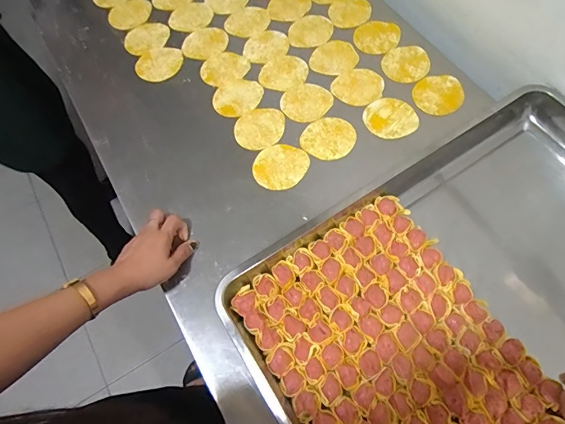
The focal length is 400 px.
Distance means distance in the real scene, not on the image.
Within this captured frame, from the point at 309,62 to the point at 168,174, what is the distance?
1.039 ft

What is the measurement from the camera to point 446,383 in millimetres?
458

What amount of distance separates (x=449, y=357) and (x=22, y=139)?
4.286 feet

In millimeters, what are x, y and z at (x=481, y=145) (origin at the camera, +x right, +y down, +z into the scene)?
(308, -103, 605)

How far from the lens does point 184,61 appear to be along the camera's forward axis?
755 millimetres

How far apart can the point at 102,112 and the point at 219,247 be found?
1.114ft

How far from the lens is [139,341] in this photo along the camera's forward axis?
1.300 metres

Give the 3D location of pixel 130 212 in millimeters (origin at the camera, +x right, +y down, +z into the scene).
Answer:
(-234, 1, 637)

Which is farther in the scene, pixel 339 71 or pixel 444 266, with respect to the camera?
pixel 339 71

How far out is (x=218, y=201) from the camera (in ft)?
2.052

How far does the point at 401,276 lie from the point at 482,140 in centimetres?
26.1

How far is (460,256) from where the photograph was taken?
0.544 meters

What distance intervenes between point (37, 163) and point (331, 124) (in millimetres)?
1068

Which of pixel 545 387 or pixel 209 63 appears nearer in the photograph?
pixel 545 387

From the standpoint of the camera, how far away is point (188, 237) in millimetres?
600

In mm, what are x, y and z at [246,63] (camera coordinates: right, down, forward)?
(-65, -270, 739)

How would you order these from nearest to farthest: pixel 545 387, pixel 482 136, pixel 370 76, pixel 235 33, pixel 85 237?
pixel 545 387 → pixel 482 136 → pixel 370 76 → pixel 235 33 → pixel 85 237

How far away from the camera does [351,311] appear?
0.502 meters

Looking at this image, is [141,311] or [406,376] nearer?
[406,376]

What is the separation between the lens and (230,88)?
71.9 centimetres

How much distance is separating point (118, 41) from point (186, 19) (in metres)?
0.136

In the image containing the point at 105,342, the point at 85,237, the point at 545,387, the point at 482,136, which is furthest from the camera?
the point at 85,237

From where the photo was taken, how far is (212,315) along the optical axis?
553 millimetres
